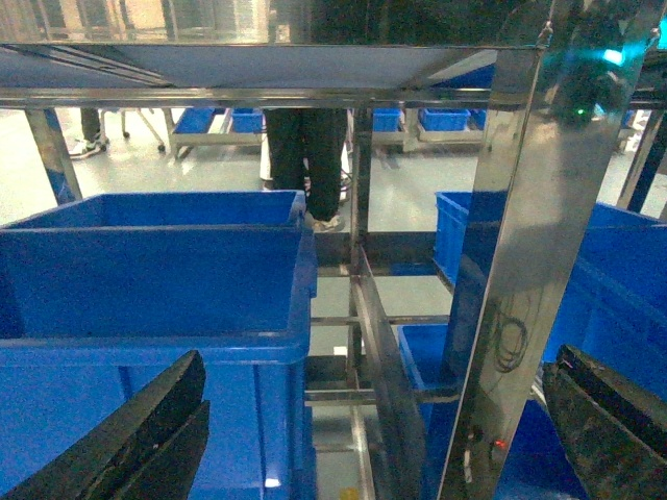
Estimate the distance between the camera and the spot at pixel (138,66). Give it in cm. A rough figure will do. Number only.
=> 25
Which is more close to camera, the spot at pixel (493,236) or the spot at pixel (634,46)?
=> spot at pixel (634,46)
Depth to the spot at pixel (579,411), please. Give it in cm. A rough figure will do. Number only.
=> 9
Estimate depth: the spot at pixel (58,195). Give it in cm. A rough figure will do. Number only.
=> 92
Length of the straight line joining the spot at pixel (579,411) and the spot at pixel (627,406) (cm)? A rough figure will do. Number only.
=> 1
